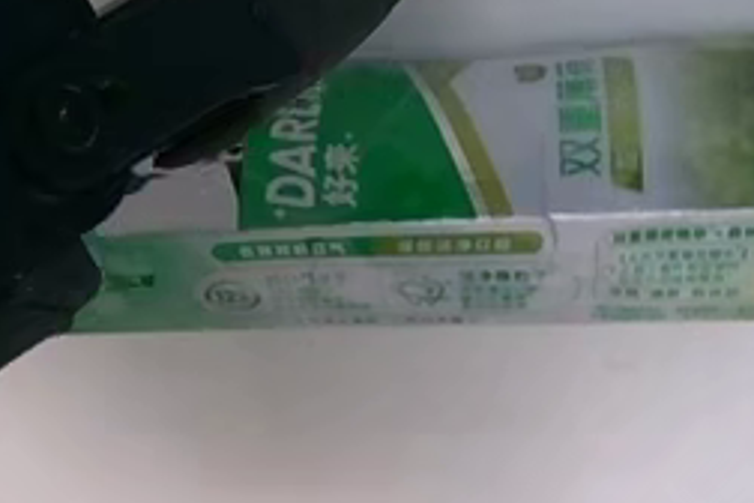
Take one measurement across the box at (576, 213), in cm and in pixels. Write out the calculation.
Real size ≈ 3.8 cm
Opposite edges: (574, 51), (578, 318)
Size in the image = √((578 - 574)² + (318 - 51)²) = 267 px
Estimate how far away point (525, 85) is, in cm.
16.6
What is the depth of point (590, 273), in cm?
15.8
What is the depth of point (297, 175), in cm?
16.6
